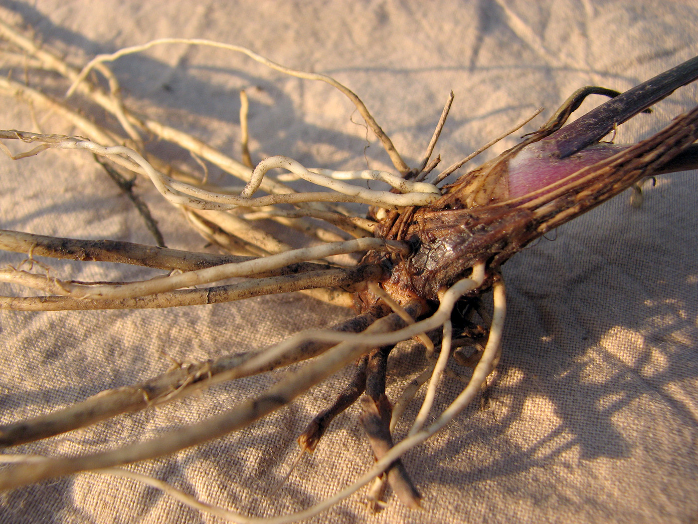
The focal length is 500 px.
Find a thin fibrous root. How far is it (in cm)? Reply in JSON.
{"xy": [268, 64], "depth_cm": 9.6}
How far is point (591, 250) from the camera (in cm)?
9.6
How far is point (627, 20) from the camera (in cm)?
12.7
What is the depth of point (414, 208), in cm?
7.9
